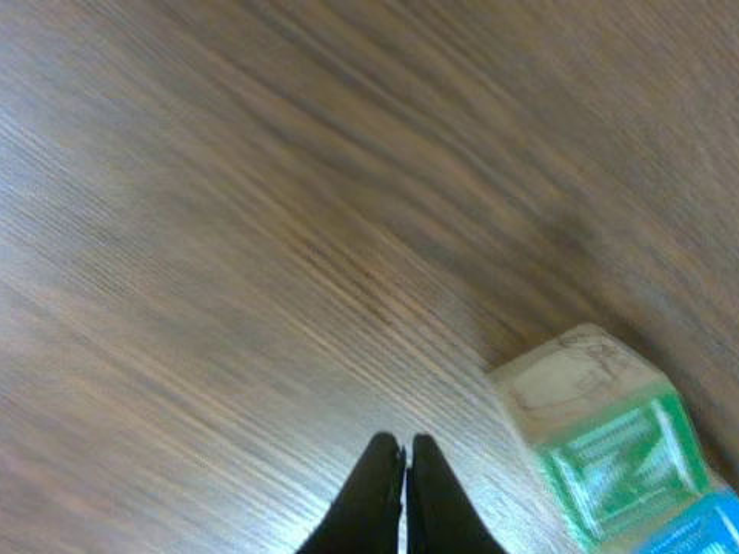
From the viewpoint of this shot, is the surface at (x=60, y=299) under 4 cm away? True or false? False
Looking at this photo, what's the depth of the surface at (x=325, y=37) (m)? I'd estimate 0.102 m.
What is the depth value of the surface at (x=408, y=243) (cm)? Roughly 11.3 cm.
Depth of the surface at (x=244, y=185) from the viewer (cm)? 10.8 cm or so.
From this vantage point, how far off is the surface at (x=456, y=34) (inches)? Estimated at 4.1 in.
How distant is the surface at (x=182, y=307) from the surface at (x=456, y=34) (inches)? Roughly 3.3 in in a straight line.
